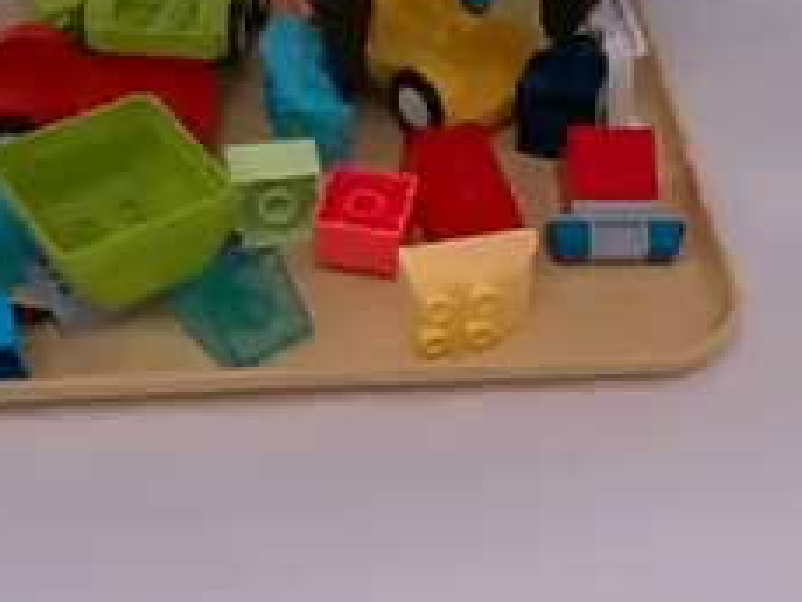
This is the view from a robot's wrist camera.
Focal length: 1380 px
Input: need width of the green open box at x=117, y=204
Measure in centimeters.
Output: About 6.8 cm.
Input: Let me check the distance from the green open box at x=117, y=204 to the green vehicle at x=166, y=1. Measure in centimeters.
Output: About 11.1 cm.
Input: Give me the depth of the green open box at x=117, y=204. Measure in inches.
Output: About 18.7 in.
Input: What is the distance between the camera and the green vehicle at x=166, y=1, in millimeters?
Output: About 536 mm.
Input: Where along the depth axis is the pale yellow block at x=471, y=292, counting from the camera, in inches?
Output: About 17.8 in.
